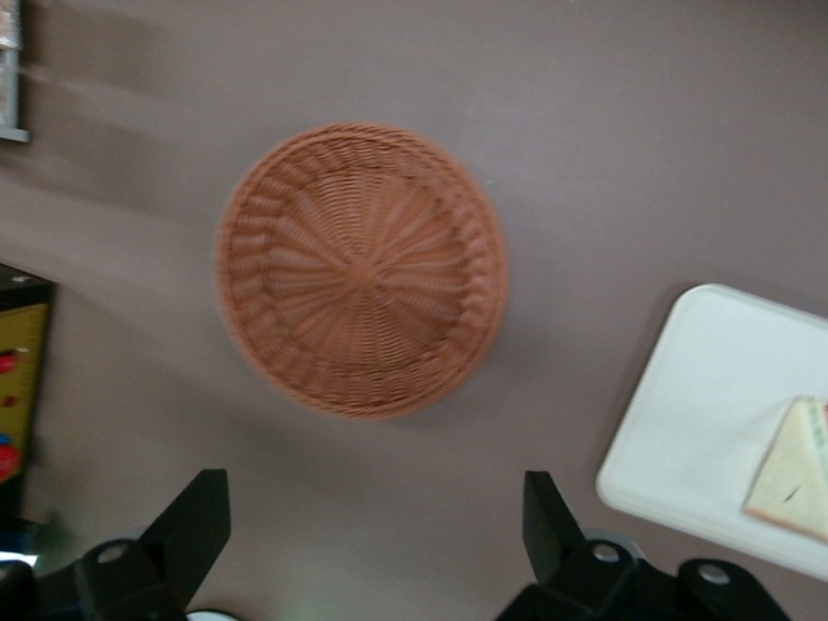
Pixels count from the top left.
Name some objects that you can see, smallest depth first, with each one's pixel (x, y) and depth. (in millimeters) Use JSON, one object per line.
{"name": "white cutting board", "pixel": [723, 371], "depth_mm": 525}
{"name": "brown wicker basket", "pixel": [362, 272], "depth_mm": 537}
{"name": "cheese wedge", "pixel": [789, 489], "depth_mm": 542}
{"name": "yellow and black box", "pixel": [26, 299], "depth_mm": 549}

